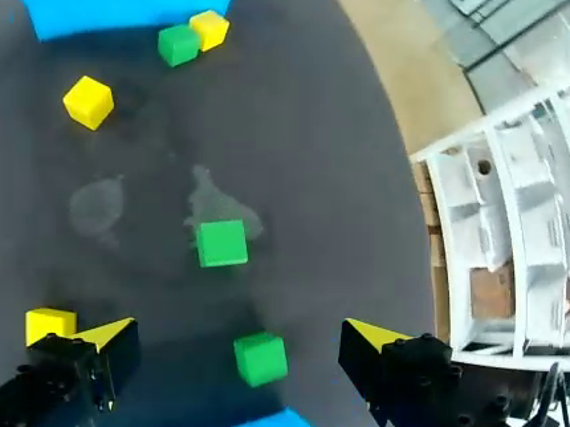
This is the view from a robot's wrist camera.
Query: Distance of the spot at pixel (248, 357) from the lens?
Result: 7 inches
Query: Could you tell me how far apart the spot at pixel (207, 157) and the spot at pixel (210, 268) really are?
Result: 4 inches
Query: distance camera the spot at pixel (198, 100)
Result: 9 inches
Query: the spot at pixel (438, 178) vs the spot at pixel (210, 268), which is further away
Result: the spot at pixel (438, 178)
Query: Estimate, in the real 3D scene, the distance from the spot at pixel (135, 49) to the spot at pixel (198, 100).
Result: 4 inches
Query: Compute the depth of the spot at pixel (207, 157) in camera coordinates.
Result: 9 inches
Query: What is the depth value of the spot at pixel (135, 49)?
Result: 8 inches
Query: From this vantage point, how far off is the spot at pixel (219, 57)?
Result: 10 inches
